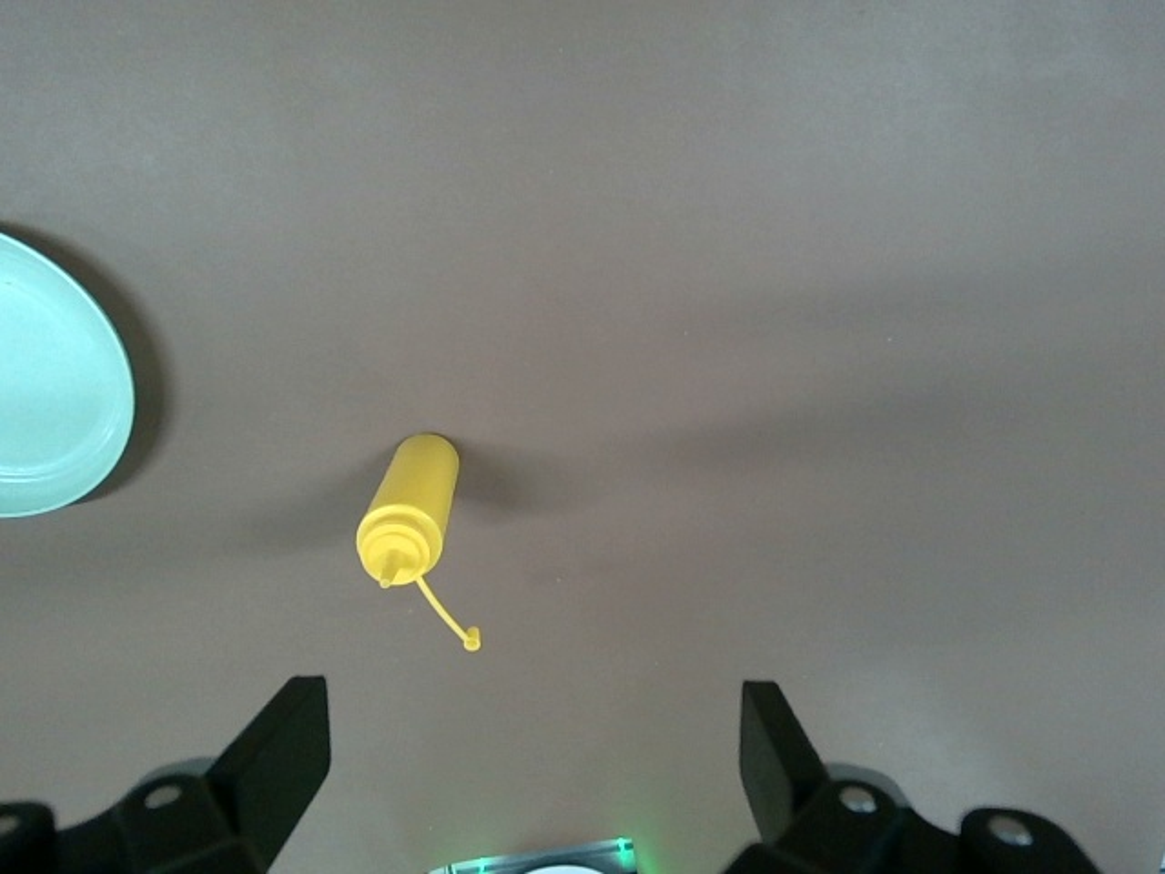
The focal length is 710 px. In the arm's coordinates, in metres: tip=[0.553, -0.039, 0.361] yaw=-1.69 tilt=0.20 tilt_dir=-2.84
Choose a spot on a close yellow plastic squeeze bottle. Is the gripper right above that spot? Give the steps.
Close yellow plastic squeeze bottle: pixel (403, 527)
Spot straight below the gripper: (523, 374)
Error right in the image: about -0.067 m
Error up in the image: about -0.048 m
Image right, in the arm's axes = (cos(yaw), sin(yaw)) = (cos(-1.69), sin(-1.69)) = (-0.119, -0.993)
Image up, in the arm's axes = (-sin(yaw), cos(yaw)) = (0.993, -0.119)
Move = error right * image right + error up * image up = -0.067 * (-0.119, -0.993) + (-0.048) * (0.993, -0.119) = (-0.040, 0.072) m
Target = tip + move = (0.553, -0.039) + (-0.040, 0.072) = (0.513, 0.033) m
Distance to move = sqrt((-0.040)^2 + 0.072^2) = 0.082 m
Lined up (within 0.02 m)? 0.082 >= 0.02, so no
